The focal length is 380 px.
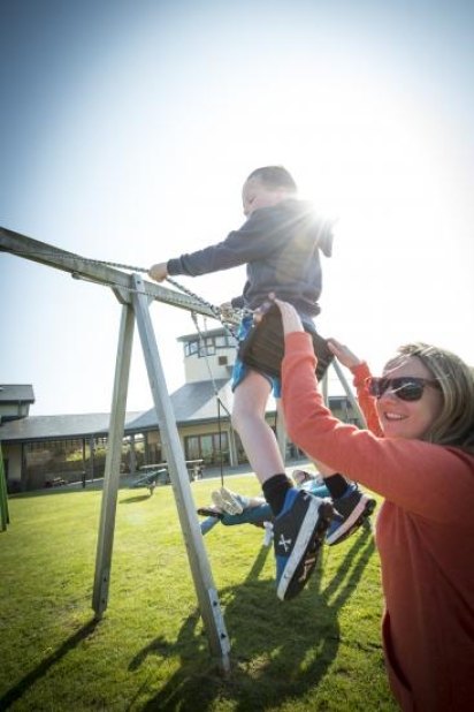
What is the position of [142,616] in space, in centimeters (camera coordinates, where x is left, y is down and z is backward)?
(94, 258, -375)

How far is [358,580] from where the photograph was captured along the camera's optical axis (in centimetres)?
407

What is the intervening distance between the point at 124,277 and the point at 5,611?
405cm

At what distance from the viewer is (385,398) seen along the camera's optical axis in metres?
1.59

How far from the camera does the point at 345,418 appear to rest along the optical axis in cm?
3084

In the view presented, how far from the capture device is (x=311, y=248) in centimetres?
240

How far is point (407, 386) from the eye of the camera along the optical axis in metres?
1.56

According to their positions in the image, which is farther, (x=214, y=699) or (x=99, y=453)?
(x=99, y=453)

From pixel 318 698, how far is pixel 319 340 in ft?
7.25

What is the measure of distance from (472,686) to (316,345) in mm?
1549

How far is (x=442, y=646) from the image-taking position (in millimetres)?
1235

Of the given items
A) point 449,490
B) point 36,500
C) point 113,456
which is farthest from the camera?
point 36,500

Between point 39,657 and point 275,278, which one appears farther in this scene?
point 39,657

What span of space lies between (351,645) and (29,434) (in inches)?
1193

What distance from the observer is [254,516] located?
462cm

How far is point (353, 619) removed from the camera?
10.7 ft

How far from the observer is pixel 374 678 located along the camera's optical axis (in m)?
2.48

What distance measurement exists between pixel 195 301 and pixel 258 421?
2755 millimetres

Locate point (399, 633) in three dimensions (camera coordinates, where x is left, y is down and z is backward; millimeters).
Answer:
(-590, 1004, -1371)

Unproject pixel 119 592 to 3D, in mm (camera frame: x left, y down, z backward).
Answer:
(1394, 2795, -4469)

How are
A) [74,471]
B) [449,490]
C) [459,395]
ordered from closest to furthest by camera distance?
[449,490], [459,395], [74,471]

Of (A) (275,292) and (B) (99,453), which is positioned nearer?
(A) (275,292)

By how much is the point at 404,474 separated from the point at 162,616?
3540 millimetres
